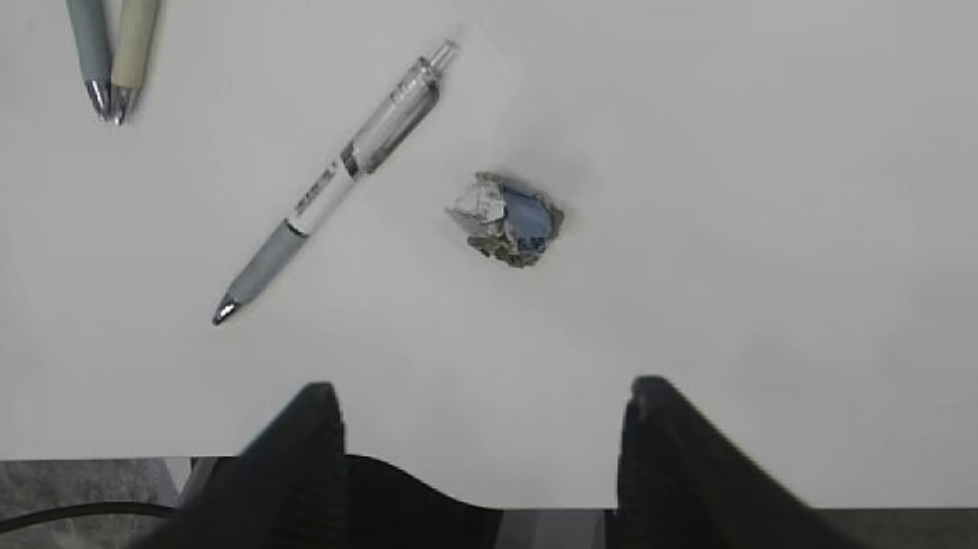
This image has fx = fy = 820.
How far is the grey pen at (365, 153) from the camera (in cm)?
33.4
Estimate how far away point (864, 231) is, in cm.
30.0
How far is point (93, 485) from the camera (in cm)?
135.5
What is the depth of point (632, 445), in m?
0.11
